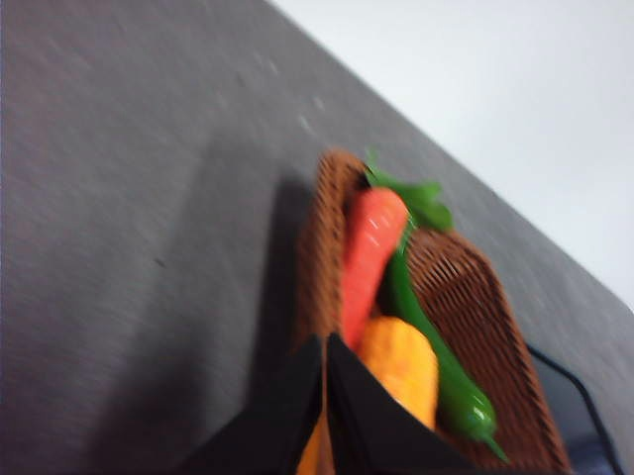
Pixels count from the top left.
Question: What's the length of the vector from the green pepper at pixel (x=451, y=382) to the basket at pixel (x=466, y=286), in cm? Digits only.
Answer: 11.8

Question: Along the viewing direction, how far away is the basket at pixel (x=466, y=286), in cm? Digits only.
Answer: 38.6

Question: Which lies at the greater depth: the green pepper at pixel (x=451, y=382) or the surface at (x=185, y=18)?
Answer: surface at (x=185, y=18)

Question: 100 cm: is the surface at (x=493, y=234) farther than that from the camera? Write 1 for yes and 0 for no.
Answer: 0

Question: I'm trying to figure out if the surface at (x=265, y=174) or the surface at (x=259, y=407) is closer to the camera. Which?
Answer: surface at (x=259, y=407)

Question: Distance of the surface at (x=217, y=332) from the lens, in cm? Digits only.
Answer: 23.9

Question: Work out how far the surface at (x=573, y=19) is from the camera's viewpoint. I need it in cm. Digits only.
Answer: 66.2

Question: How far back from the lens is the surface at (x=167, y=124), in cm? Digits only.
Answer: 31.5

